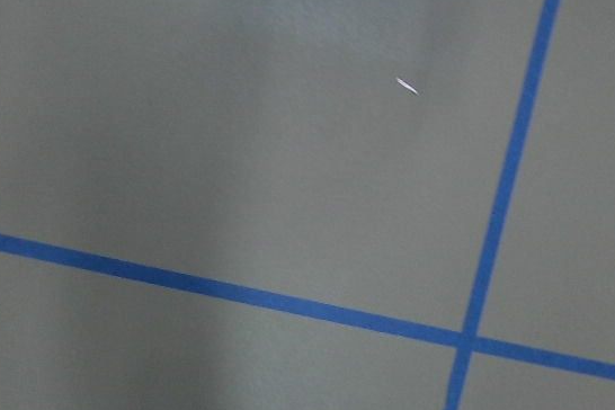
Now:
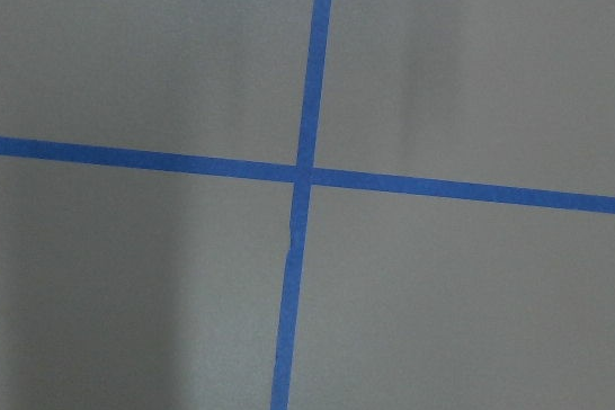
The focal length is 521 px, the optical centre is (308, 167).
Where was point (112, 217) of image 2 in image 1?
[291, 363]
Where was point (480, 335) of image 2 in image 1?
out of view
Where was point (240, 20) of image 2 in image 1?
[430, 196]
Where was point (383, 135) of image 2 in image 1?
[544, 314]
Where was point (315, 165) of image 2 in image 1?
[479, 334]
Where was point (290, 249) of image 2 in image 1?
[446, 409]
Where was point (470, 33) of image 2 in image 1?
out of view
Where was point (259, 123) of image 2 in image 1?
[434, 291]
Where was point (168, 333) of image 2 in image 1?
out of view
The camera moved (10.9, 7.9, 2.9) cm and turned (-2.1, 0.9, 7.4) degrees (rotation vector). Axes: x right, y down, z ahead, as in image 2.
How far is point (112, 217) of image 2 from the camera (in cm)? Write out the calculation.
Match in image 1: (291, 363)
Lens distortion: small
Corrected for the turn = (291, 363) rotated by (2.1, -0.9, -7.4) degrees = (307, 343)
Disparity in x = 307 - 112 = 195 px
Pixels from centre = 307 - 308 = -1 px
Depth = (focal length * move right - pixels from centre * move ahead) / disparity = (521 * 10.9 - (-1) * 2.9) / 195 = (5678.9 - (-2.9)) / 195 = 5681.8 / 195 = 29.1 cm
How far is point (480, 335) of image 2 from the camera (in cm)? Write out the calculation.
Match in image 1: out of view, so can't triangulate
Depth ~ 31.3 cm
